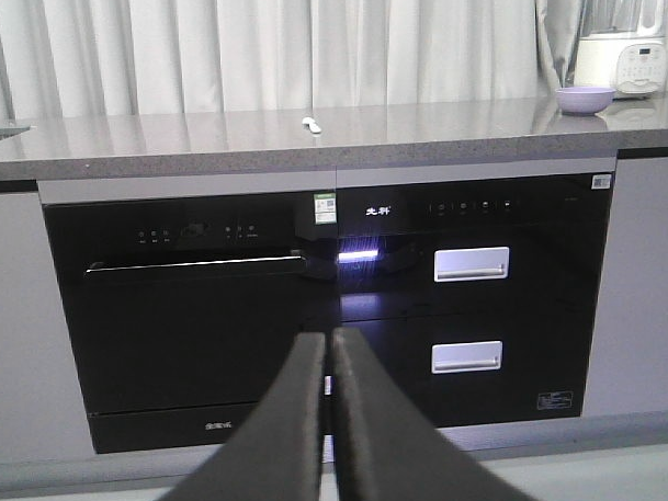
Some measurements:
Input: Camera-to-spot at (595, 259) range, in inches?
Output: It's 46.9 inches away.
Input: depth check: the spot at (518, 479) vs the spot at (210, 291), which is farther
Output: Probably the spot at (518, 479).
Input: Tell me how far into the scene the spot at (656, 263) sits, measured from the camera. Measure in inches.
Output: Maybe 48.0 inches.
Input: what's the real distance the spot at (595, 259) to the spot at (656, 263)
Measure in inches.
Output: 5.8 inches
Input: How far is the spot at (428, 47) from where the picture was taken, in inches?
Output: Roughly 61.0 inches from the viewpoint.
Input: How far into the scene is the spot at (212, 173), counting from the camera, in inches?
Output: Roughly 42.1 inches.
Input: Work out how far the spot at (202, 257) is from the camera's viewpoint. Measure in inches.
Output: The depth is 44.7 inches.
